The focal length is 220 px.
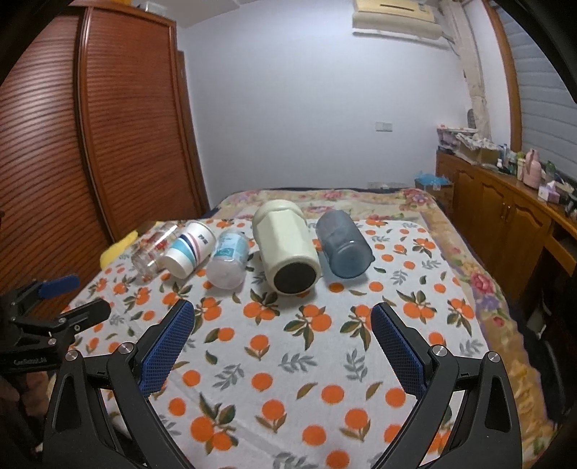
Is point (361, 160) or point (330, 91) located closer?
point (330, 91)

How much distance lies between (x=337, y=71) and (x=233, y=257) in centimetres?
216.7

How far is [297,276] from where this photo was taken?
271 mm

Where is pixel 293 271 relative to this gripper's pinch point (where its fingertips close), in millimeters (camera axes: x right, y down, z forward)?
(12, 3, 136)

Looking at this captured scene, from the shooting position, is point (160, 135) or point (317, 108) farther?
point (317, 108)

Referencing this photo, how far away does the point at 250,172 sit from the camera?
2318 mm

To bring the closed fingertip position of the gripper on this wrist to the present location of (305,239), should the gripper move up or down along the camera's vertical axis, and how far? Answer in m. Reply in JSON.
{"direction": "up", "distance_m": 0.037}

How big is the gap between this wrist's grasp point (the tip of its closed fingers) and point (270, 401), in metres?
0.121

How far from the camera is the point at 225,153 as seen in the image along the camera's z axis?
2252mm

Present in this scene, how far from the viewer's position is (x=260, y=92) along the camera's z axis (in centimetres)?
186.2

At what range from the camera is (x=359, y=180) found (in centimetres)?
213.7

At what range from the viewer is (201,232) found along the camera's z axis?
35.9cm

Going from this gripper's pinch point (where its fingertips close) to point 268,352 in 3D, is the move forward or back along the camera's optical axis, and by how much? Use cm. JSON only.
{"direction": "forward", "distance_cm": 8.9}

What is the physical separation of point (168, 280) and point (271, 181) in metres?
2.100

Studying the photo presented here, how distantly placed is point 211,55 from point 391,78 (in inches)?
73.67

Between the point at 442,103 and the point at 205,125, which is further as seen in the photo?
the point at 205,125

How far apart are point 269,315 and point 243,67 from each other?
2383 mm

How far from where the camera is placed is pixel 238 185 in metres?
2.425

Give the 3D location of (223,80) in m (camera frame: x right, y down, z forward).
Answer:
(-0.618, -1.659, 1.833)

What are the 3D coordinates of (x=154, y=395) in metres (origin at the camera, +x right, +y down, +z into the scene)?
(-0.137, 0.167, 0.163)

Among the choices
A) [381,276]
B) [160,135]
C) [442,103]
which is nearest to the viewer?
[381,276]

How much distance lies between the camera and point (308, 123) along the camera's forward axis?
1949mm

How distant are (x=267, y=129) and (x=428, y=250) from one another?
2.096 metres

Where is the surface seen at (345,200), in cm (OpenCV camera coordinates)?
(38.0, -23.3, 129.9)

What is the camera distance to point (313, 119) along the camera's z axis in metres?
1.920

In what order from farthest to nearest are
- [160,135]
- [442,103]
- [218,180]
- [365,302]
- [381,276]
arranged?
[218,180]
[442,103]
[160,135]
[381,276]
[365,302]

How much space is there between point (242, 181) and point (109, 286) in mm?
2191
